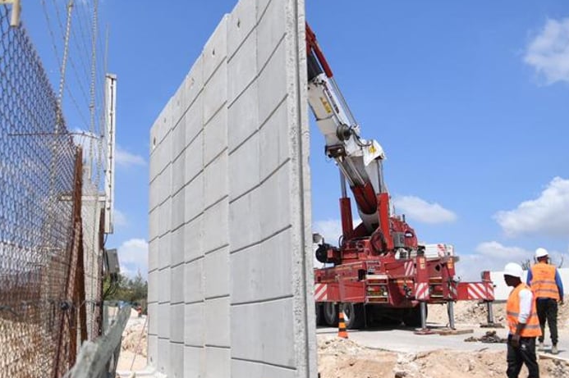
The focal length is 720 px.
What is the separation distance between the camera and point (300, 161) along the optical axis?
256 inches

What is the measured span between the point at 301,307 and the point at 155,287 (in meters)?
8.57

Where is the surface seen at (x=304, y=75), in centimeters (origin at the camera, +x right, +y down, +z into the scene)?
(18, -103, 657)

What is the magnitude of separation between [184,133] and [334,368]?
532cm

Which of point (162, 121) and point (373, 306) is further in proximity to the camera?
point (373, 306)

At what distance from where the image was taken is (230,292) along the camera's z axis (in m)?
8.45

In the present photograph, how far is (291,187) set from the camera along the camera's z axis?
21.0 ft

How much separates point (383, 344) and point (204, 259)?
13.0 feet

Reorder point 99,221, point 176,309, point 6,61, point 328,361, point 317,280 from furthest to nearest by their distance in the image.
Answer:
point 317,280, point 99,221, point 176,309, point 328,361, point 6,61

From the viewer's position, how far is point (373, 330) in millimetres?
16905

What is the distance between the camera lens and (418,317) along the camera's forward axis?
17388 mm

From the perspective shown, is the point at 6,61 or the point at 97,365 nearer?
the point at 6,61

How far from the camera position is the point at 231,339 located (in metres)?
8.30

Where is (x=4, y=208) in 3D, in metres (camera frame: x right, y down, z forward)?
(-1.39, 0.10, 3.50)

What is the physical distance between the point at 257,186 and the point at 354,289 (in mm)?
8601

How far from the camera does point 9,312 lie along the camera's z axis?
11.7 ft

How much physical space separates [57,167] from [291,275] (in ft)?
7.25

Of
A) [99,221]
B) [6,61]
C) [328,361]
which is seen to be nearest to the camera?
[6,61]

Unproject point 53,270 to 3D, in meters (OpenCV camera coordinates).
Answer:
(-1.73, 0.62, 5.36)

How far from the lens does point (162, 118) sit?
46.5ft

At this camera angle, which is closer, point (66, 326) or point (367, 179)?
point (66, 326)

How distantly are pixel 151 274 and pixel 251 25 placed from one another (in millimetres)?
7941

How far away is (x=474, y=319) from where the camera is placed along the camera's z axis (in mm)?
23420
